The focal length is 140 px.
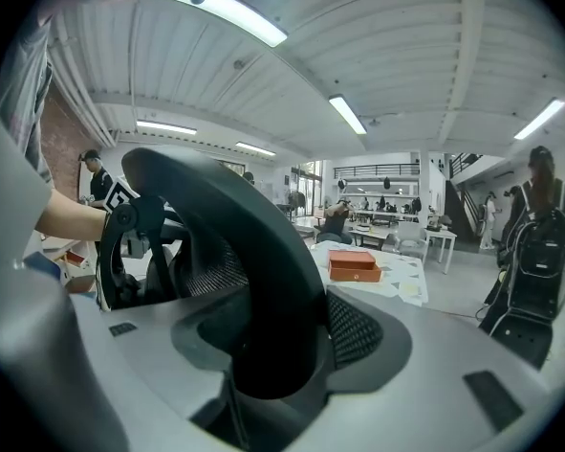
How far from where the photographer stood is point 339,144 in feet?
11.879

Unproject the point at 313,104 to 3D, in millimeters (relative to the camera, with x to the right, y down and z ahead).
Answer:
(513, -2130, 2016)

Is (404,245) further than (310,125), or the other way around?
(310,125)

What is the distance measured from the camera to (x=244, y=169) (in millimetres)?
5086

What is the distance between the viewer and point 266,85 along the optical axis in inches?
63.32

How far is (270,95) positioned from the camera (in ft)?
6.014

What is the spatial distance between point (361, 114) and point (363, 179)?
1812 millimetres

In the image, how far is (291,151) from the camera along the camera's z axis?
4098mm

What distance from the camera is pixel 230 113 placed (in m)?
2.366

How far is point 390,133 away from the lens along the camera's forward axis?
2426 mm

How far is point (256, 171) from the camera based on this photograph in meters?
5.195

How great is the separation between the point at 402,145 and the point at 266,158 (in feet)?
14.952

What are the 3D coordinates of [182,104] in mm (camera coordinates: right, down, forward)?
(-1918, -2199, 1867)

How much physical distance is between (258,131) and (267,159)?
6.917ft

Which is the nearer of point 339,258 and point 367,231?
point 339,258

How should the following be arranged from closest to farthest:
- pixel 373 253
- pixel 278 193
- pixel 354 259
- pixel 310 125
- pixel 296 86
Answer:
1. pixel 354 259
2. pixel 373 253
3. pixel 296 86
4. pixel 310 125
5. pixel 278 193

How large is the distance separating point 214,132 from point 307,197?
12.622 feet

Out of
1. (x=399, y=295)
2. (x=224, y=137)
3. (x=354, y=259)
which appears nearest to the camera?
(x=399, y=295)

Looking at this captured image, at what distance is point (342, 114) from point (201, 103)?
8.180 feet

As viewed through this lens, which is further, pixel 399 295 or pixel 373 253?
pixel 373 253

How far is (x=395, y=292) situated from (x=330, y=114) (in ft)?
9.951

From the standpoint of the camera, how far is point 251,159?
5099mm

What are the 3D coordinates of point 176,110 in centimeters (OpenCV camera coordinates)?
(-200.1, -207.0, 185.9)
